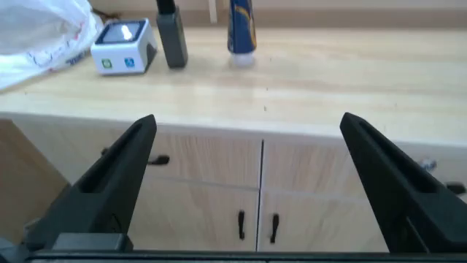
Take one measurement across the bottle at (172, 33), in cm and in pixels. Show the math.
Actual span ≈ 4.4 cm
Edges: (160, 36), (183, 31)
Span in pixels = √((183 - 160)² + (36 - 31)²) = 24 px
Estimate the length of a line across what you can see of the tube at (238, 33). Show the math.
Actual span ≈ 5.0 cm
Edges: (228, 33), (255, 33)
Span in pixels = 255 - 228 = 27 px
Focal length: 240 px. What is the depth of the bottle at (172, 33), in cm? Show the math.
Distance = focal length · actual span / span in pixels = 240 · 4.4 / 24 = 44.0 cm
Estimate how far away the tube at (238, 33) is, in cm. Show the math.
Distance = focal length · actual span / span in pixels = 240 · 5.0 / 27 = 44.4 cm
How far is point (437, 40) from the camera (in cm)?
49.8
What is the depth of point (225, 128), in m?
0.364
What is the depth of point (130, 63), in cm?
46.1
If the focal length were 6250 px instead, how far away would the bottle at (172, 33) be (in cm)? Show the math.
Distance = focal length · actual span / span in pixels = 6250 · 4.4 / 24 = 1145.8 cm
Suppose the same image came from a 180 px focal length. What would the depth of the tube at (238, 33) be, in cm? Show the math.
Distance = focal length · actual span / span in pixels = 180 · 5.0 / 27 = 33.3 cm
